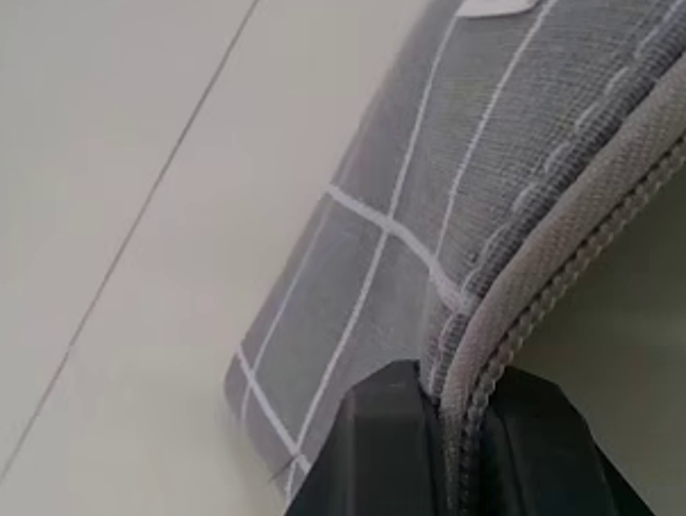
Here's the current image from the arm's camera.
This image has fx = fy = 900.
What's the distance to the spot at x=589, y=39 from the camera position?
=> 83 millimetres.
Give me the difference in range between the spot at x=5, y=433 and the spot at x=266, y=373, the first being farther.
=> 98 millimetres.
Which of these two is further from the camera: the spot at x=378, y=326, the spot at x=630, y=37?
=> The spot at x=378, y=326.
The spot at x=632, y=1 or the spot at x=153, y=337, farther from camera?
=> The spot at x=153, y=337.
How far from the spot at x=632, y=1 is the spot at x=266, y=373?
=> 107 millimetres.
